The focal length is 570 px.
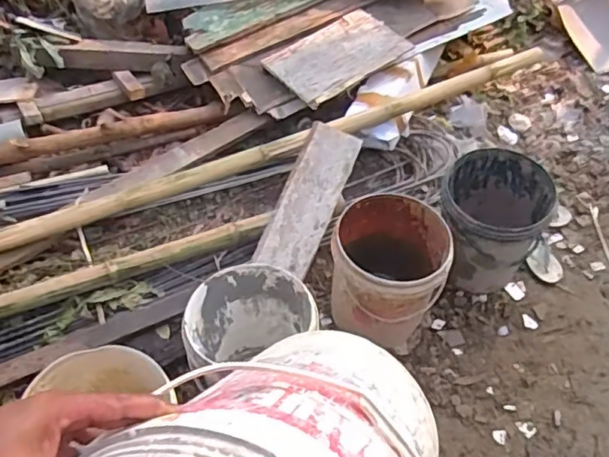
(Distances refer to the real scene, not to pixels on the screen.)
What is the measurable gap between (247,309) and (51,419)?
1.10m

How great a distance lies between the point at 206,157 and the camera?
1.95 m

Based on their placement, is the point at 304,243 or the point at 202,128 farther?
the point at 202,128

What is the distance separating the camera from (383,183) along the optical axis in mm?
2009

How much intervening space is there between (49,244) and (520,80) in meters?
1.93

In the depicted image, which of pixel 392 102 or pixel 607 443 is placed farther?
pixel 392 102

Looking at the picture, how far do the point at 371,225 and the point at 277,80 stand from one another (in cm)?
67.3

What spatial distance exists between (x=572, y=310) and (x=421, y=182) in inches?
24.42

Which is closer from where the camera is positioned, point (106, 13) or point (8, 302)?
point (8, 302)

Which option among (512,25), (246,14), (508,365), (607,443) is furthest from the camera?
(512,25)

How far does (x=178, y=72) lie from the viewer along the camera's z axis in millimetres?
2116

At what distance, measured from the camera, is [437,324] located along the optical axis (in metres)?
1.69

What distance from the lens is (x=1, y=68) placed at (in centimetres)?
205.7

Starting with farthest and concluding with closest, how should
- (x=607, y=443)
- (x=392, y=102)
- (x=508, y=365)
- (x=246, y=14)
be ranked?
1. (x=246, y=14)
2. (x=392, y=102)
3. (x=508, y=365)
4. (x=607, y=443)

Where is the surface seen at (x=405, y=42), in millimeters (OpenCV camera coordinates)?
(369, -678, 2091)

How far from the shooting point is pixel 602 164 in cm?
216.0

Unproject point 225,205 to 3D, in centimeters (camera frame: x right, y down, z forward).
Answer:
(-26.6, -7.8, 193.9)

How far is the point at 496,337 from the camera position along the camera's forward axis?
1686mm

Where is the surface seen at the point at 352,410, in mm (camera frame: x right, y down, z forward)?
(43, 163, 515)

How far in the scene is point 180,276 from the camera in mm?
1671

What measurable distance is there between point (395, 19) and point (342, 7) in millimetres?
207

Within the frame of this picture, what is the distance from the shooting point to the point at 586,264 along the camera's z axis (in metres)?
1.88

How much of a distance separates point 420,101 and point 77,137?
3.740ft
